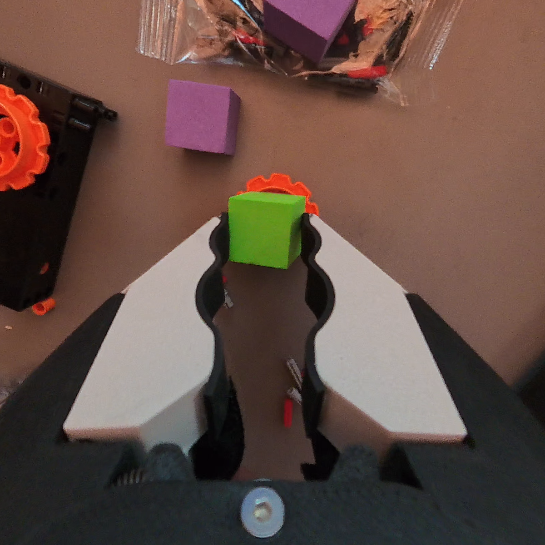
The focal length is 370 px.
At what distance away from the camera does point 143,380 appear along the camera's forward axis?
0.07m

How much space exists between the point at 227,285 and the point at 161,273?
0.288ft

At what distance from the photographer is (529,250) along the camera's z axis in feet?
0.56

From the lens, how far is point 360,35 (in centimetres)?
14.5

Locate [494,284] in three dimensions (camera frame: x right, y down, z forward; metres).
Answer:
(0.106, 0.006, 0.177)

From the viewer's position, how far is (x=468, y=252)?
0.570 ft

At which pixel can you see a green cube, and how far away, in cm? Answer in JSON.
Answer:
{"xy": [264, 228], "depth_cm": 13.4}

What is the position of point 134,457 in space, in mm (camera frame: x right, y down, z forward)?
(-24, 32, 64)

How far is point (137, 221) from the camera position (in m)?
0.18

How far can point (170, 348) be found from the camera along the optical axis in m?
0.08

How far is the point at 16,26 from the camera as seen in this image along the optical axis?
0.16 meters

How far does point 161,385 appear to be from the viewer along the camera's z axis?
7.1cm

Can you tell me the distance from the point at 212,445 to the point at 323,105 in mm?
187
